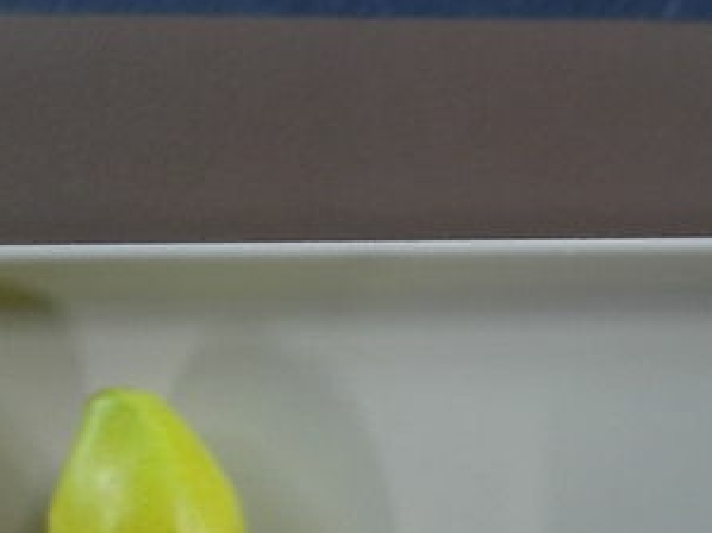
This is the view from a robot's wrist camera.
Tell me the distance between the camera and pixel (x=556, y=117). (Unit: centimetres)
21.3 centimetres
Please estimate how far pixel (x=625, y=67) lies from pixel (x=27, y=84). (Unit: centimetres)
11.4 centimetres
Please determine how far apart pixel (x=641, y=510) and pixel (x=556, y=117) are. (Unit: centimetres)
7.7 centimetres
